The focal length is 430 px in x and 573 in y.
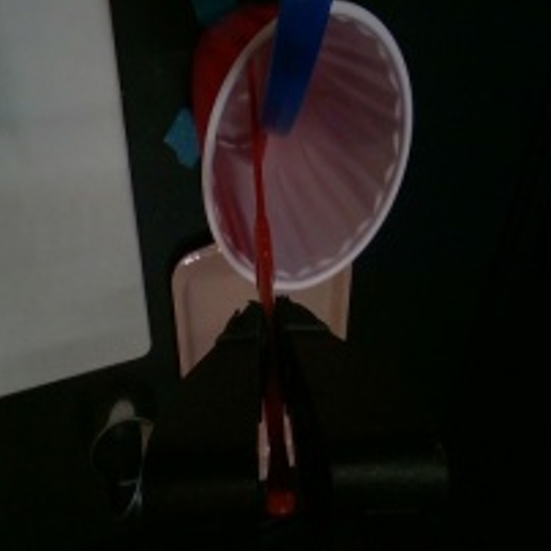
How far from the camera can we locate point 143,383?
0.35 meters

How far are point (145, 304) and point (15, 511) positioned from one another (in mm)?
193

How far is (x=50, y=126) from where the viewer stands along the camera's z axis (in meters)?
0.24

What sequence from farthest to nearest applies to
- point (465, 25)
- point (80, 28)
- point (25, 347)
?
point (465, 25)
point (25, 347)
point (80, 28)

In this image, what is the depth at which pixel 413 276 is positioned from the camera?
0.43 m

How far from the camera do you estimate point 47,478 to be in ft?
1.17

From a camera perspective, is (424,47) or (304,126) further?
(424,47)

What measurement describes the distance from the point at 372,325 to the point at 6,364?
0.32 m

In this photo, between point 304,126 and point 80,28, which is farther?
point 304,126

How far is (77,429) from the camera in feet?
1.14

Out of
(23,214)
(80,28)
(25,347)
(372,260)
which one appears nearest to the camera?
(80,28)

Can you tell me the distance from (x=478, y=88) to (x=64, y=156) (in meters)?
0.32

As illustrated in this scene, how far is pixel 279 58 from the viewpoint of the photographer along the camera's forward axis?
6.24 inches

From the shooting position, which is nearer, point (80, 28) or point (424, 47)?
point (80, 28)

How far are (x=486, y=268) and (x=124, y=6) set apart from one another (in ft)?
1.33

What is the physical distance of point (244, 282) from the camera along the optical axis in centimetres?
34.8

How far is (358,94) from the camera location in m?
0.23

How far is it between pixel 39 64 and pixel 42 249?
9.0 cm

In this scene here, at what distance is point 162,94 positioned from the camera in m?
0.26

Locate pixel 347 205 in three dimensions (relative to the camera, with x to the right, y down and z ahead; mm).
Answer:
(40, -29, 241)

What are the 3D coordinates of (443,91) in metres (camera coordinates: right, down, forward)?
(0.134, -0.110, 0.347)

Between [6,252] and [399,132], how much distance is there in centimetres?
24.3

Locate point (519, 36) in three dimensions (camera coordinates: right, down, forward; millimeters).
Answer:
(197, -144, 353)
